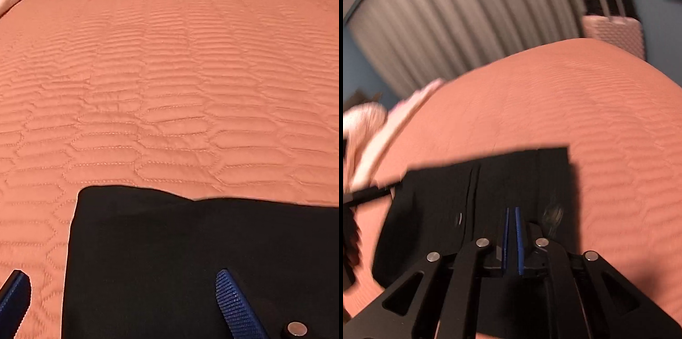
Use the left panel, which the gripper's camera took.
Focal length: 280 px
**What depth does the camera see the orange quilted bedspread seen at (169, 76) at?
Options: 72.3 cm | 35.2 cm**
35.2 cm

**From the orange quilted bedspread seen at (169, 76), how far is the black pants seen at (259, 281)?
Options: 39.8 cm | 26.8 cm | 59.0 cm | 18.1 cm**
26.8 cm

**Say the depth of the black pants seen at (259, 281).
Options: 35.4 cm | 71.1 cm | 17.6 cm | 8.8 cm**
17.6 cm

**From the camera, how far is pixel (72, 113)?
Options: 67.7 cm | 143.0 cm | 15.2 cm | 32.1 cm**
32.1 cm

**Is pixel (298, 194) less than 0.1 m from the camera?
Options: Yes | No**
No

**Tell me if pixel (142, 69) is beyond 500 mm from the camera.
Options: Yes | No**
No

